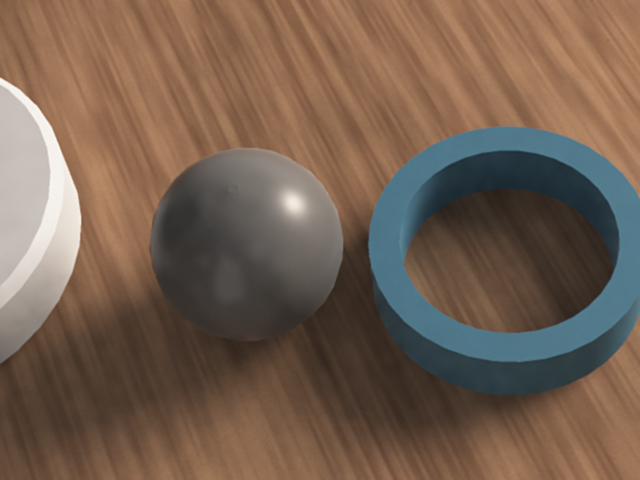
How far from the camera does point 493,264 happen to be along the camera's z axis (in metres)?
0.53

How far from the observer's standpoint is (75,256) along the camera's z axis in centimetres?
54.1

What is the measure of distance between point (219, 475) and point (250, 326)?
5.3cm

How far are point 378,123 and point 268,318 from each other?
4.71 inches

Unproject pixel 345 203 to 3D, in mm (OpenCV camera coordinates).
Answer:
(10, -14, 549)

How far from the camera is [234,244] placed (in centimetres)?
47.0

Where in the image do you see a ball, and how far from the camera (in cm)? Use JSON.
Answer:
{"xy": [246, 244], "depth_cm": 47.0}

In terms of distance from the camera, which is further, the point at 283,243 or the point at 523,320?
the point at 523,320

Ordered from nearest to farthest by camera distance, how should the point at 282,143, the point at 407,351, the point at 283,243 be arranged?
the point at 283,243
the point at 407,351
the point at 282,143

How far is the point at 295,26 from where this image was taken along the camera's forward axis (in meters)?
0.60

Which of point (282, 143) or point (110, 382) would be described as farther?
point (282, 143)

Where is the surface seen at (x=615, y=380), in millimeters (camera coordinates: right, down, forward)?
(101, 48, 499)

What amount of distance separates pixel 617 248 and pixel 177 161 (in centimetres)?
17.3

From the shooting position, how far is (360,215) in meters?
0.55

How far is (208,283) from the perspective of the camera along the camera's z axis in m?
0.47

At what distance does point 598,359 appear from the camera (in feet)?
1.63

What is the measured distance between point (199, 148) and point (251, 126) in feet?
0.07

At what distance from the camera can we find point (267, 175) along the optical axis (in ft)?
1.57
